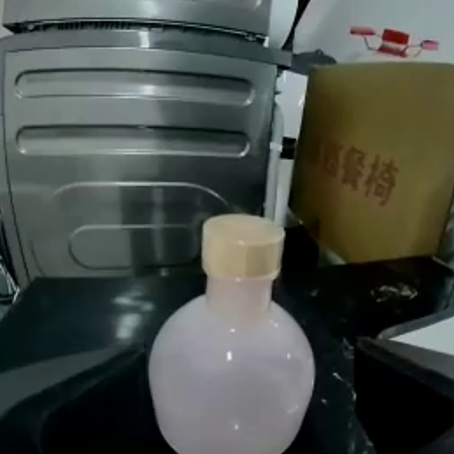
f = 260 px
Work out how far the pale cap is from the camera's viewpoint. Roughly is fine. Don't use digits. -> Ten centimetres
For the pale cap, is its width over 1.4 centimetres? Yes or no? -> Yes
